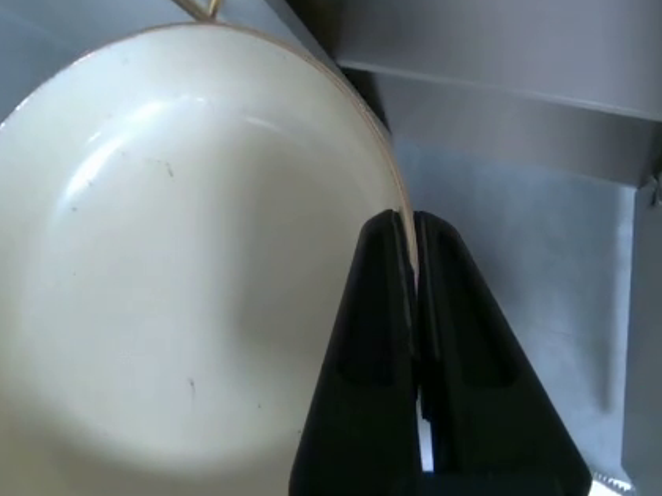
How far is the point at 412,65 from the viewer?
0.529m

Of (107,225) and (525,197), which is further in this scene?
(525,197)

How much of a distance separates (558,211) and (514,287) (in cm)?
14.6

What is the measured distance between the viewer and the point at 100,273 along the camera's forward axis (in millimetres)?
178

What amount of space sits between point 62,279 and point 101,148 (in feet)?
0.149

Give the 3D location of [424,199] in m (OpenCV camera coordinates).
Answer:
(0.169, -0.087, 0.908)

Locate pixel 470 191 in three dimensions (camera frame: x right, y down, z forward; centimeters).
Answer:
(24.6, -9.9, 88.4)

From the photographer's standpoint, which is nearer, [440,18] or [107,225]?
[107,225]

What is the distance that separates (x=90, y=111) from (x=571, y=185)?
2.630 feet

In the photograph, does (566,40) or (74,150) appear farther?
(566,40)

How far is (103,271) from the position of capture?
177 mm

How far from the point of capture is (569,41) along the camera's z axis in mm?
473

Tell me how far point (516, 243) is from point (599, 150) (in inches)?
8.31

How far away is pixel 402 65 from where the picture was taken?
0.532 meters

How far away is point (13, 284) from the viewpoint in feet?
0.573

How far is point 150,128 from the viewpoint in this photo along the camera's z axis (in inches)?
6.78

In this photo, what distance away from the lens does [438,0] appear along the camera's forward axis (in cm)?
52.4

